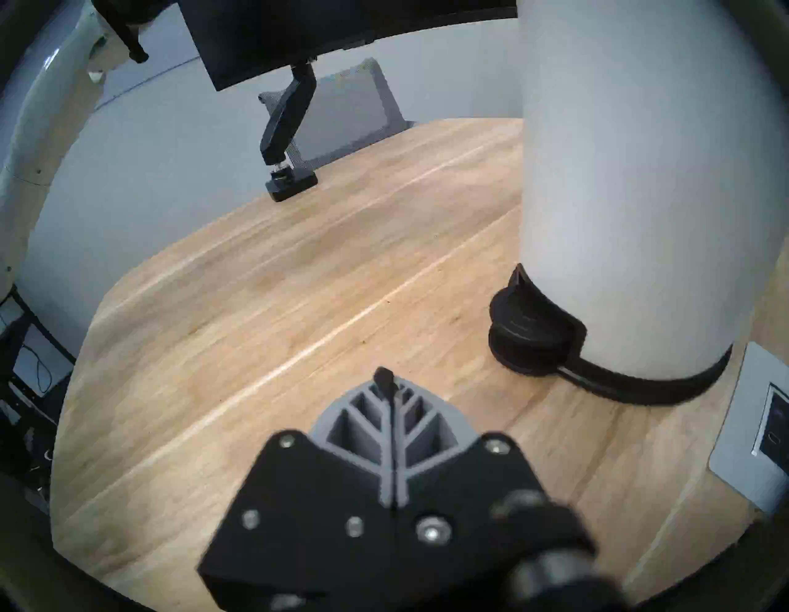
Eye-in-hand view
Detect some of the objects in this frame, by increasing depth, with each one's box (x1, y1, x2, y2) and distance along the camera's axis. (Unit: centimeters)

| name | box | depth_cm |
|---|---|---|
| black monitor | [178, 0, 517, 90] | 47.4 |
| black monitor arm | [260, 61, 317, 201] | 59.5 |
| gray chair | [258, 58, 414, 170] | 97.8 |

